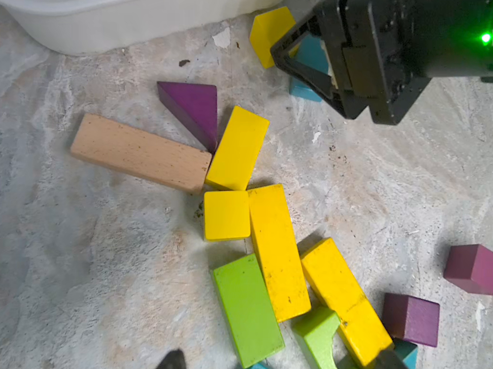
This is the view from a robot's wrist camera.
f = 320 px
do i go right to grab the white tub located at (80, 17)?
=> No.
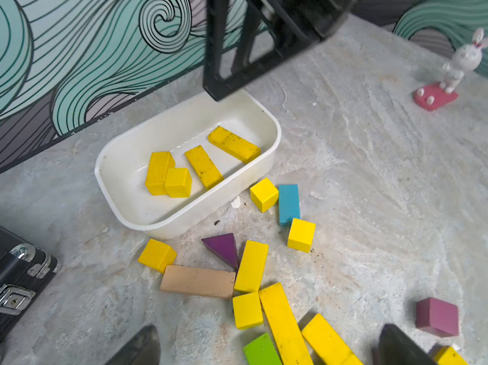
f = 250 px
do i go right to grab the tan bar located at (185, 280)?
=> No.
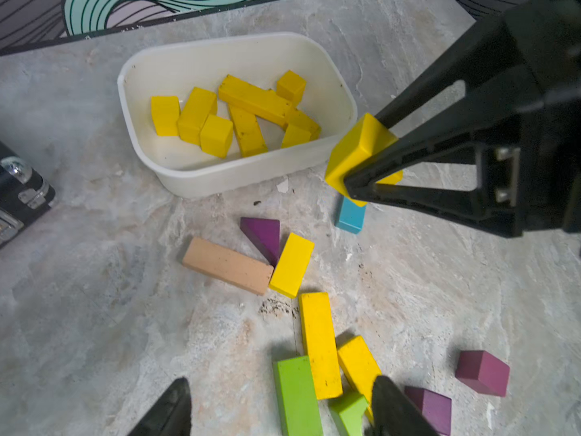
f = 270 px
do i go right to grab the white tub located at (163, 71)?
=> No.
